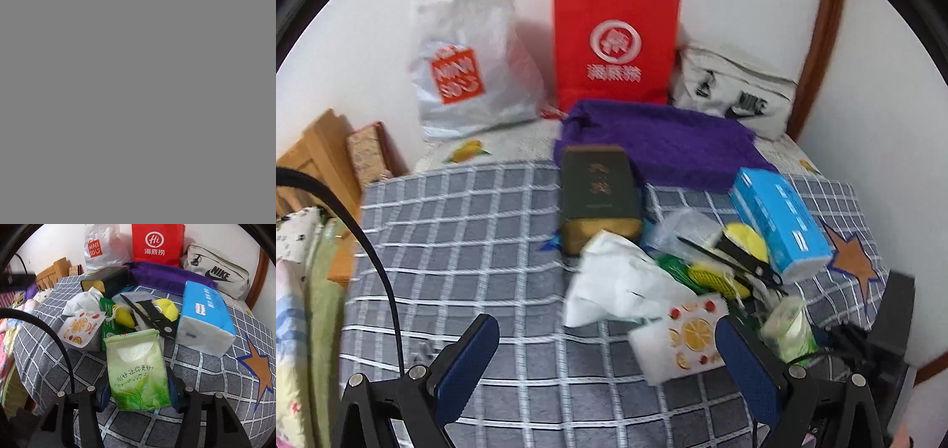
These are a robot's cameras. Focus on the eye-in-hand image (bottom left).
Of the grey Nike pouch @ (x=217, y=272) and the green tissue pack @ (x=138, y=370), the lower depth value goes to the green tissue pack.
The true width of the green tissue pack @ (x=138, y=370) is 5.0 cm.
Straight-line distance, the blue tissue pack @ (x=205, y=317) to the grey Nike pouch @ (x=217, y=272): 38.0 cm.
The depth at the checked bedspread @ (x=198, y=378) is 12.3 cm.
The distance between the camera and the blue tissue pack @ (x=205, y=317) comes out to 11.4 cm.
